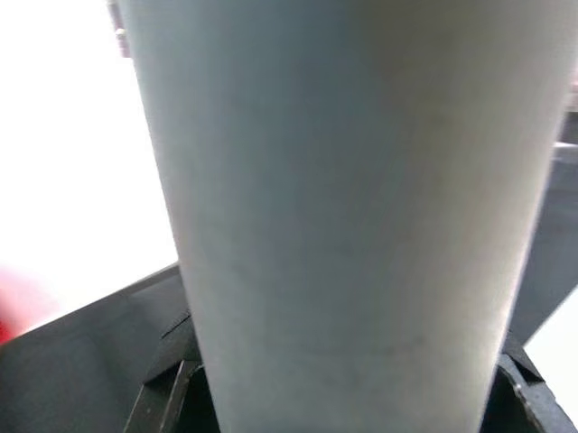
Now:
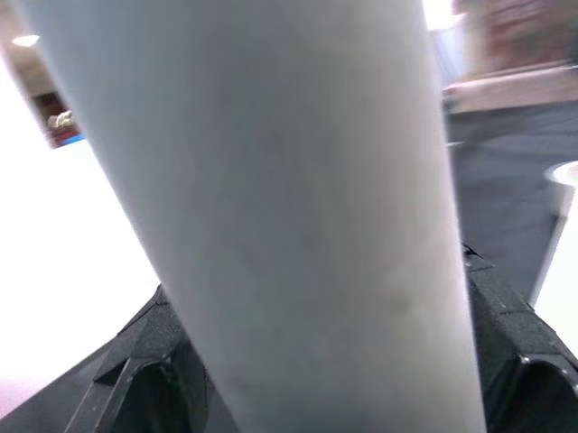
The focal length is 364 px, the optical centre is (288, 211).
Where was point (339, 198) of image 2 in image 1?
out of view
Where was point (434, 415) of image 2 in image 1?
out of view
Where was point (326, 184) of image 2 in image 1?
out of view
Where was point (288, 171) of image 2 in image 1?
out of view
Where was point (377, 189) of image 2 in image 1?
out of view
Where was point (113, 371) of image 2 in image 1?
on the gripper
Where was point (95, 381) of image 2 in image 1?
on the gripper
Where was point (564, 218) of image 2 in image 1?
out of view
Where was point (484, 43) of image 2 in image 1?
out of view
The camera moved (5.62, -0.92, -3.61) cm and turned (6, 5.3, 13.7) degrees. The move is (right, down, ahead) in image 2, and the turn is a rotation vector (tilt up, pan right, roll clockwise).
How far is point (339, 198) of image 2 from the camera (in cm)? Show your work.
Match in image 1: out of view, so can't triangulate
Estimated depth ≈ 4.4 cm
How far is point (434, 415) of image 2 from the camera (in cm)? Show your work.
Match in image 1: out of view, so can't triangulate
Estimated depth ≈ 5.7 cm
